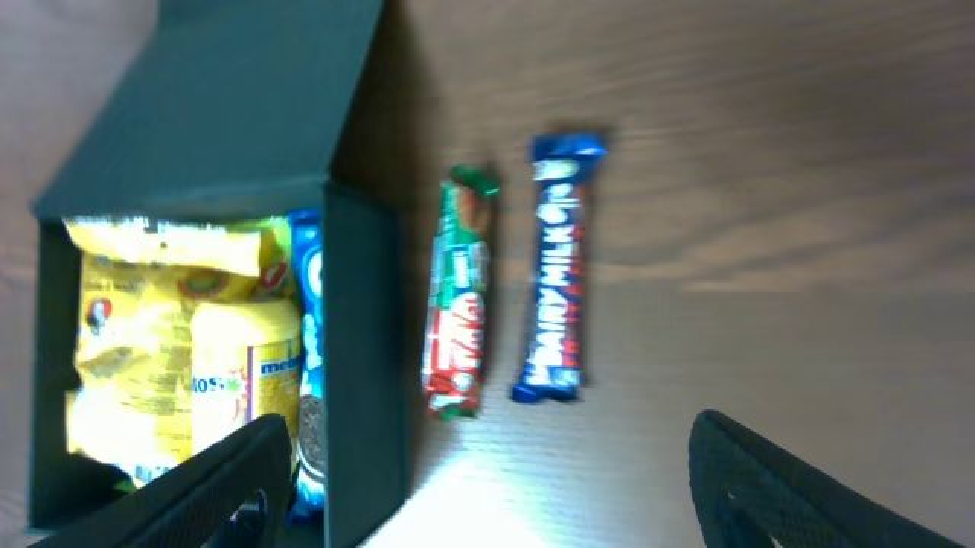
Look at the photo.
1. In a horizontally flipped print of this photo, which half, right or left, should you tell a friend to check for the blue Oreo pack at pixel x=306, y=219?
right
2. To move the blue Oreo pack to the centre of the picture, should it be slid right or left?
right
